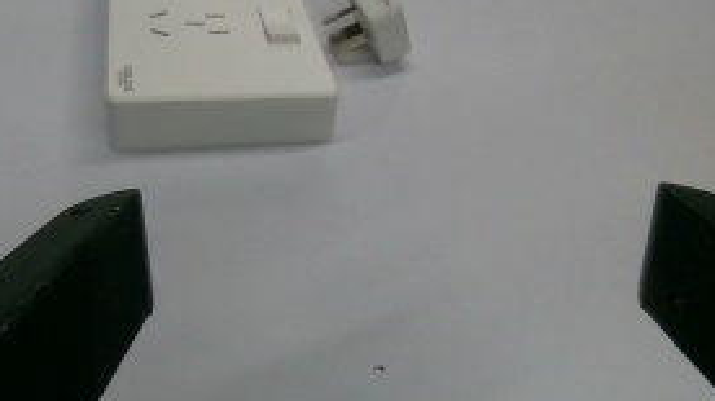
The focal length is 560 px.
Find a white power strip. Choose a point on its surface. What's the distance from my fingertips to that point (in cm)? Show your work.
Where the fingertips would meet: pixel (385, 216), depth ~ 11.4 cm
White power strip: pixel (221, 78), depth ~ 21.1 cm
Forward = object depth - fingertip depth = 21.1 - 11.4 = 9.7 cm
Right of the fingertips ~ -5.3 cm
Down from the fingertips ~ -4.5 cm
Straight-line distance = sqrt(forward**2 + right**2 + down**2) = sqrt(9.7**2 + (-5.3)**2 + (-4.5)**2) = 11.9 cm
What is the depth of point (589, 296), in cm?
20.0
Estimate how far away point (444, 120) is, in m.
0.260
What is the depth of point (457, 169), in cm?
23.7
